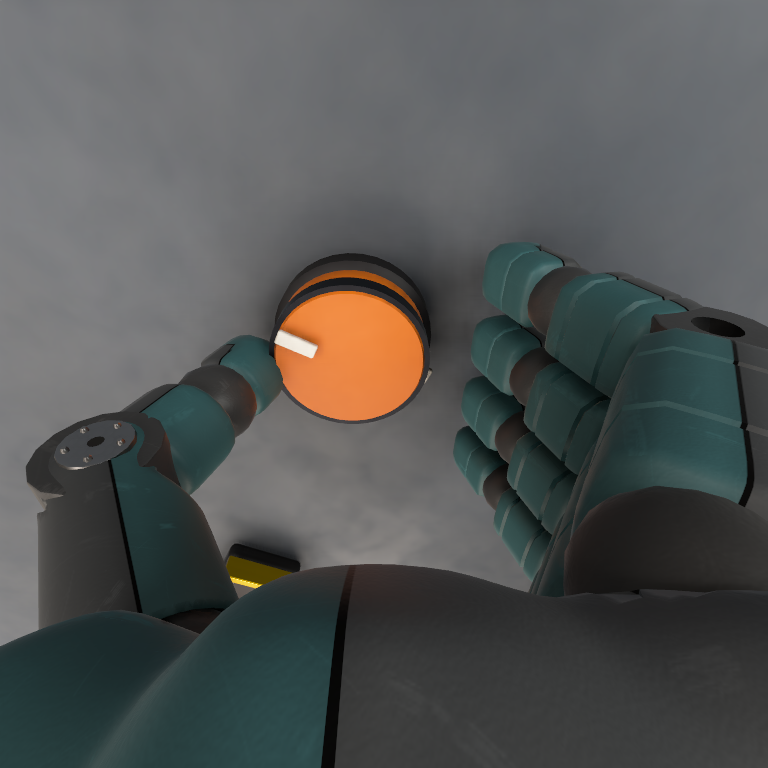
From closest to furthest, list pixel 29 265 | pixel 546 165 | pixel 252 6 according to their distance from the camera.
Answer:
pixel 252 6 → pixel 546 165 → pixel 29 265

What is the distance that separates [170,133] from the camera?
0.472 feet

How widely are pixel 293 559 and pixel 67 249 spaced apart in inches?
8.82

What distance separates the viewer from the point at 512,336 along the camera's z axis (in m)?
0.146

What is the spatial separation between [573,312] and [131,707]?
114 millimetres

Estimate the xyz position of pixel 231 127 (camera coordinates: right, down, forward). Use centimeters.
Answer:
(-5.3, -9.0, 14.3)

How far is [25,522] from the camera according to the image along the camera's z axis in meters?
0.265

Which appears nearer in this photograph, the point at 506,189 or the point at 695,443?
the point at 695,443

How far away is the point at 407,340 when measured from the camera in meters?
0.155

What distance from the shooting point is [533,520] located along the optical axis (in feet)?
0.489

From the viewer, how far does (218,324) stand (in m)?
0.185

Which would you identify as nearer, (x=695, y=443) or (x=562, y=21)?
(x=695, y=443)

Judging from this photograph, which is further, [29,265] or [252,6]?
[29,265]

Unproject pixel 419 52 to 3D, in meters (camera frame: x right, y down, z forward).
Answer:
(0.011, -0.106, 0.131)

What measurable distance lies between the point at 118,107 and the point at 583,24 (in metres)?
0.154

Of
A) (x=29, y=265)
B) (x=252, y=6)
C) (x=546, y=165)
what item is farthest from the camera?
(x=29, y=265)

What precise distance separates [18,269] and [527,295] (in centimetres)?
20.4

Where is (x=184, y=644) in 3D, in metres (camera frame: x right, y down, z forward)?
(-0.023, 0.031, 0.048)

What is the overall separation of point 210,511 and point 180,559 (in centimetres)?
19.3

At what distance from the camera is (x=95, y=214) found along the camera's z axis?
15.9 centimetres

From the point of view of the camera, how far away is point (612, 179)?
15.2cm

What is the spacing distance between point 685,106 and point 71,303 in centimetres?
25.1

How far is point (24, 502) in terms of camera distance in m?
0.254
